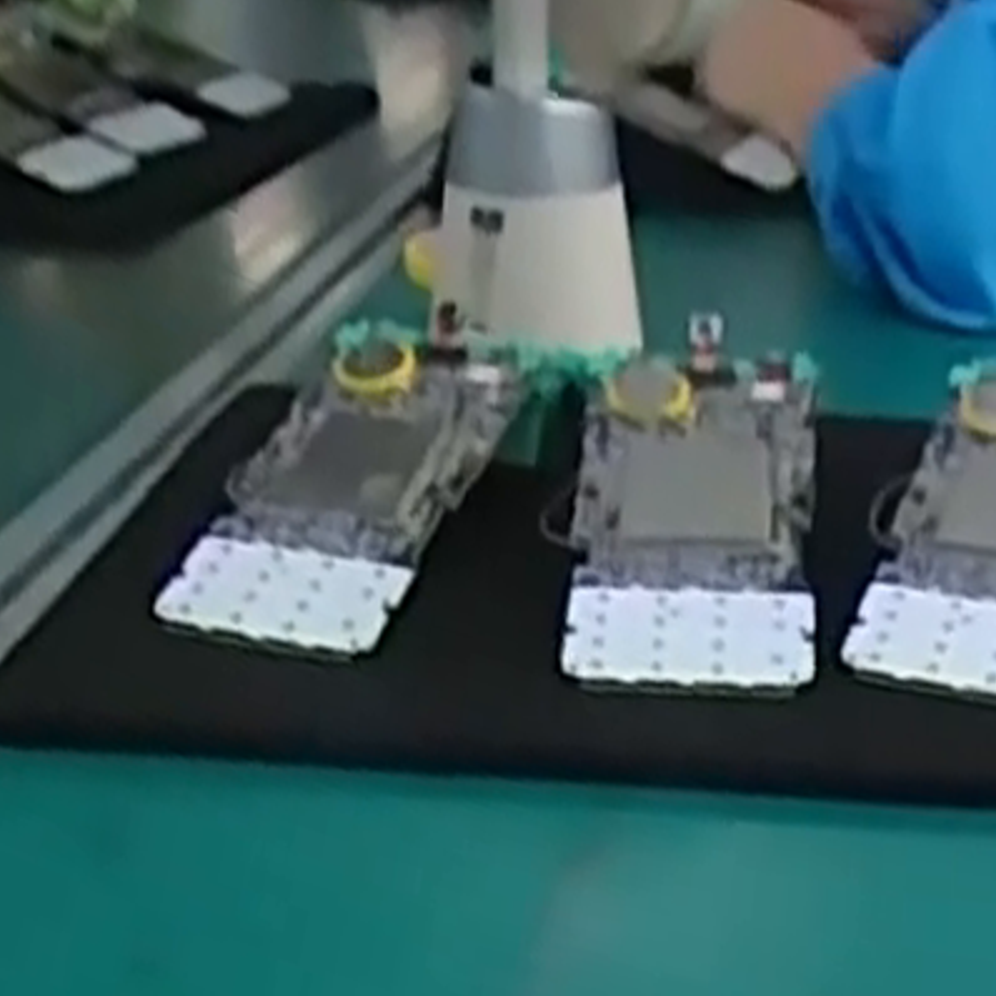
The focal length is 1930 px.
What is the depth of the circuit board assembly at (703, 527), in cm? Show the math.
Opposite edges: (694, 314), (694, 691)
Physical size ≈ 10.5 cm
Size in pixels = 691 - 314 = 377 px
Distance = focal length * physical size / size in pixels = 1930 * 10.5 / 377 = 53.8 cm
